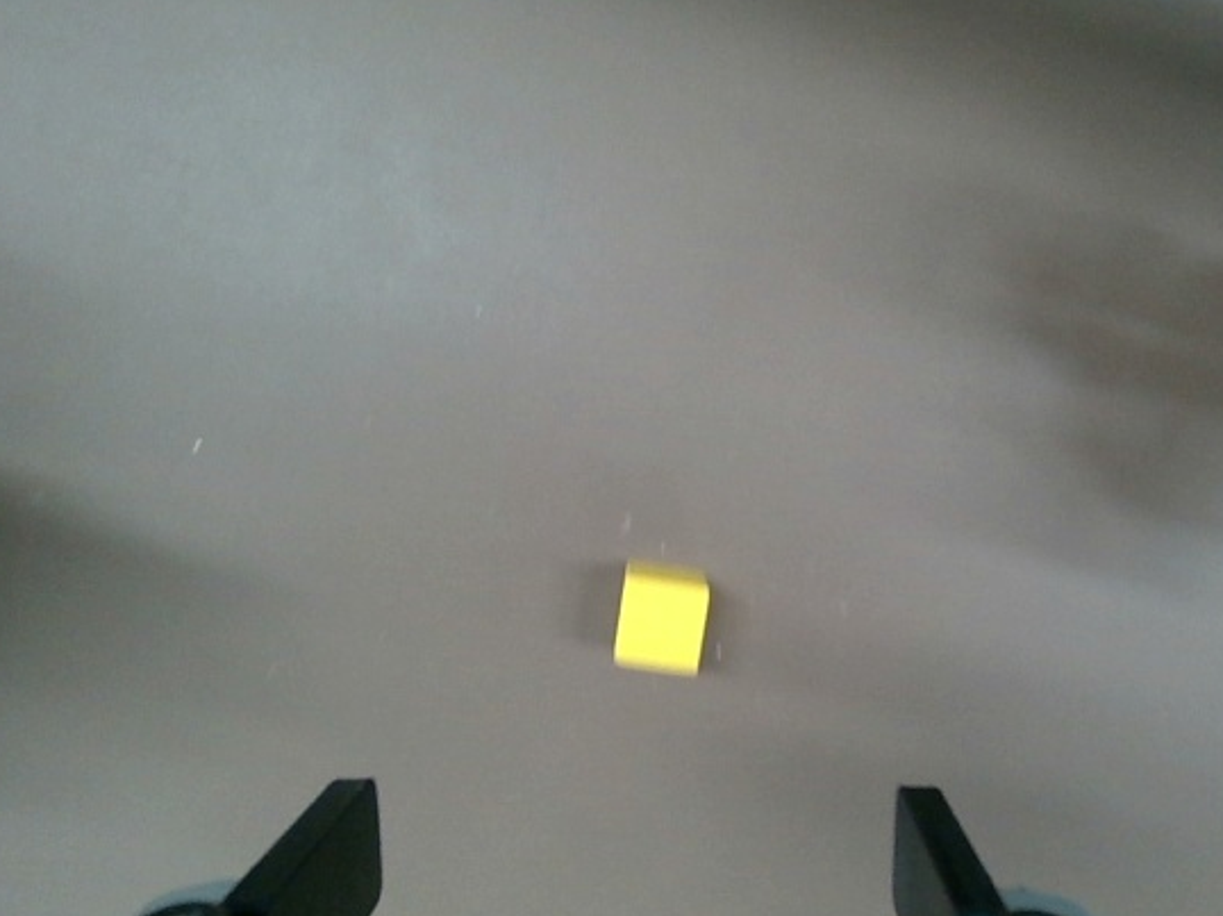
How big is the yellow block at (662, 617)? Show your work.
Physical size ≈ 6.3 cm
Opposite edges: (654, 671), (670, 566)
Size in pixels = √((670 - 654)² + (671 - 566)²) = 106 px
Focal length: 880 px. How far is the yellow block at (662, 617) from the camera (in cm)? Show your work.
Distance = focal length × physical size / size in pixels = 880 × 6.3 / 106 = 52.3 cm
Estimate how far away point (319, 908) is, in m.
0.126
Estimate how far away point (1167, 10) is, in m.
0.529
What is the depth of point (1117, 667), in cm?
56.9
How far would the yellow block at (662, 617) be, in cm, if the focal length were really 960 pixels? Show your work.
Distance = focal length × physical size / size in pixels = 960 × 6.3 / 106 = 57.1 cm
